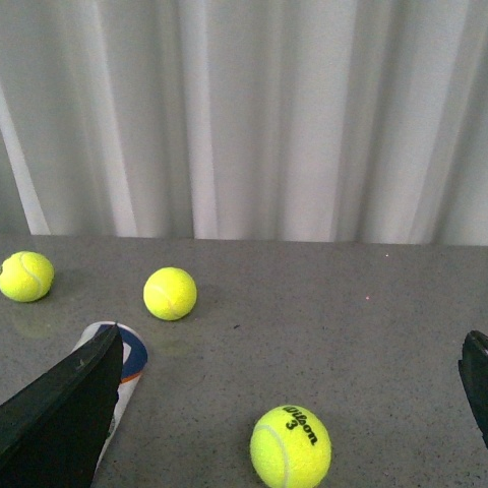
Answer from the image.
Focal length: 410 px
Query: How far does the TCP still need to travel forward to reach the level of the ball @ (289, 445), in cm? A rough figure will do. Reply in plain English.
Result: The axial distance from the jaws to the ball @ (289, 445) is 12 cm.
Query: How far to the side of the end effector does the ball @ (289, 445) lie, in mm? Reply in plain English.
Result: Centering the tool tip on the ball @ (289, 445) calls for a sideways translation of 21 mm to the right.
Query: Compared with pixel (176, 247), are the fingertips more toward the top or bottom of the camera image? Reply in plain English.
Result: The fingertips are closer to the bottom edge than pixel (176, 247).
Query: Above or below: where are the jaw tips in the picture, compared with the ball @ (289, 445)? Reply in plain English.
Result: In the picture, the jaw tips are above the ball @ (289, 445).
